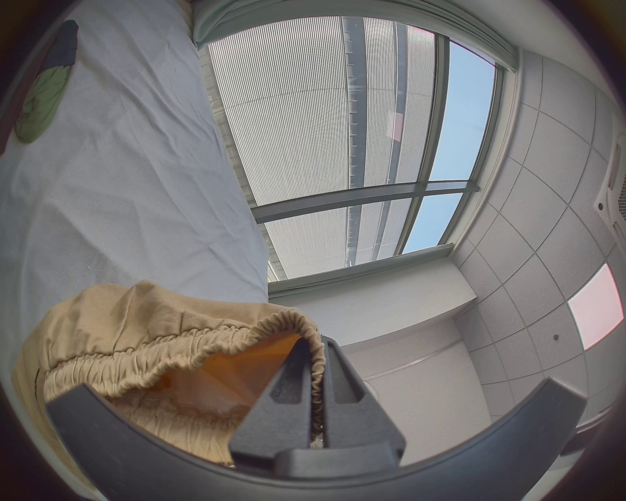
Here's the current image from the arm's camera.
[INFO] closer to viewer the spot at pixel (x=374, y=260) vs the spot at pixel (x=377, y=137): The spot at pixel (x=377, y=137)
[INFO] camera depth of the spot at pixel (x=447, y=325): 2.20 metres
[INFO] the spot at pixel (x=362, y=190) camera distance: 1.45 metres
